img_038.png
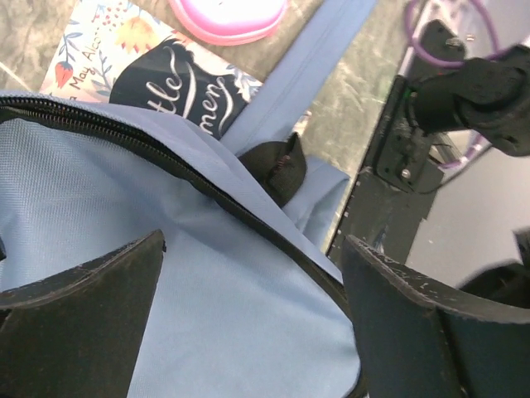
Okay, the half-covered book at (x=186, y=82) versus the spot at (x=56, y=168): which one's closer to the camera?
spot at (x=56, y=168)
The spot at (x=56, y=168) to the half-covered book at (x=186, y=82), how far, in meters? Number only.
0.126
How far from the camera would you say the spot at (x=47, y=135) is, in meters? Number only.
0.158
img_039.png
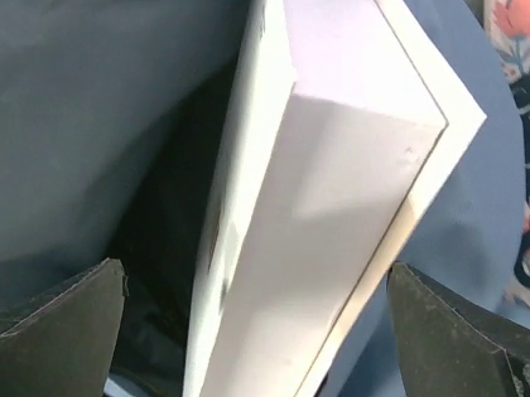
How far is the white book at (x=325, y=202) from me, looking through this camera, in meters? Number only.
0.137
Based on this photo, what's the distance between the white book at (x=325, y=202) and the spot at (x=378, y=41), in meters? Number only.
0.050
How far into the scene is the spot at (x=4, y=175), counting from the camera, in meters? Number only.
0.194
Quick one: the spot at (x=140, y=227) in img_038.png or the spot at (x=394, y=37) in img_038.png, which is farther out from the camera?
spot at (x=394, y=37) in img_038.png
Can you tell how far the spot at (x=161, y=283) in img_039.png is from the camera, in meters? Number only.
0.353
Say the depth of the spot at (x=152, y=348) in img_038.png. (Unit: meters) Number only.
0.183
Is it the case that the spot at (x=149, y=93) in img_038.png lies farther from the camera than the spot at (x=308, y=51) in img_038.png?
No.
